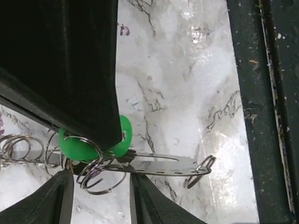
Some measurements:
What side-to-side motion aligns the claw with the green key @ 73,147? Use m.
0.011 meters to the left
